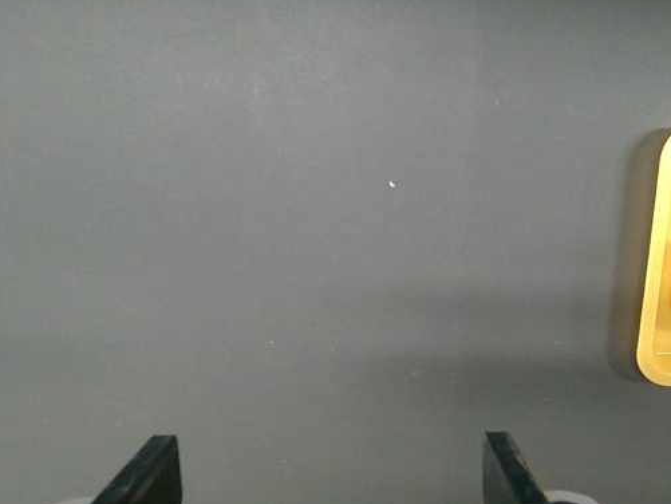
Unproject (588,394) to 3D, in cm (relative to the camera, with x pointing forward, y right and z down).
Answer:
(53.8, 27.4, 15.4)

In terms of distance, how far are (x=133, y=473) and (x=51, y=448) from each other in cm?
59.5

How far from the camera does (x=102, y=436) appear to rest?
0.608 metres

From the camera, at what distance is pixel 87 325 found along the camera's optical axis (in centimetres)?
58.7

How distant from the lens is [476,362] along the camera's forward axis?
54.7 centimetres

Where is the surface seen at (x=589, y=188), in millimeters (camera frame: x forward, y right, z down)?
(505, 254, -64)

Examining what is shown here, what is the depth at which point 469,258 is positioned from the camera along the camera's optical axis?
53.0 cm

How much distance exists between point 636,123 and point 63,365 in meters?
0.661

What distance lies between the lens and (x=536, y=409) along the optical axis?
548 millimetres

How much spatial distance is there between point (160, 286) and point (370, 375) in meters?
0.248

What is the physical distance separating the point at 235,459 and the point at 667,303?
50.0 cm

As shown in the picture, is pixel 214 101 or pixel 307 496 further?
pixel 307 496

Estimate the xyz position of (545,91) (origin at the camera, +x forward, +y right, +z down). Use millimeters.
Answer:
(496, 204, -155)

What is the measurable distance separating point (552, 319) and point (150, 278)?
43.1 cm

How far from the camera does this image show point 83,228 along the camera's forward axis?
57.0cm

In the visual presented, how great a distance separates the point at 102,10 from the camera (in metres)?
0.531

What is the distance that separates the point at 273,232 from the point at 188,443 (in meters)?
0.267

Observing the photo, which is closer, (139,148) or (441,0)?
(441,0)

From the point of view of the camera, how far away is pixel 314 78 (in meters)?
0.518

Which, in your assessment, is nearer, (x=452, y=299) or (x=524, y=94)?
(x=524, y=94)

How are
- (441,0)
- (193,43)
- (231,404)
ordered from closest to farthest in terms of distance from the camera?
1. (441,0)
2. (193,43)
3. (231,404)

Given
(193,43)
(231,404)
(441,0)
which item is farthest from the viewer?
(231,404)

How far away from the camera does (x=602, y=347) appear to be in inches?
20.83
